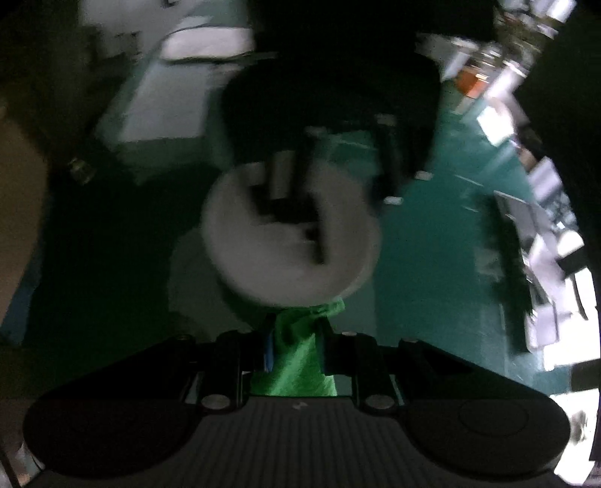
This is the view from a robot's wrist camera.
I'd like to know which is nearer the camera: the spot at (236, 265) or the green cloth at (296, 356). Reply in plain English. The green cloth at (296, 356) is nearer.
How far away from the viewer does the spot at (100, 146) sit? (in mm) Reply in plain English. That's 220 millimetres.
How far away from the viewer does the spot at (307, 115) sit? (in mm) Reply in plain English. Roughly 119 millimetres from the viewpoint.
